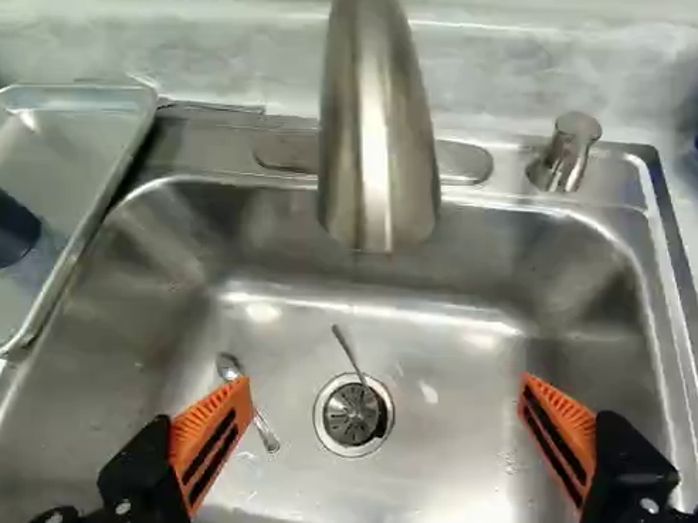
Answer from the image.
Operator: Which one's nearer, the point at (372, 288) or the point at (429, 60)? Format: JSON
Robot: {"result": "point at (429, 60)"}
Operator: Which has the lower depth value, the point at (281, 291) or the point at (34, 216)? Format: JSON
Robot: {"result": "point at (34, 216)"}
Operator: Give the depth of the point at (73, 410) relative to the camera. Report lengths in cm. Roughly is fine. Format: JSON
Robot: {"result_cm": 35}
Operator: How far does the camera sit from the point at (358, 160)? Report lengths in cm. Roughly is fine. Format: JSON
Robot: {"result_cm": 13}
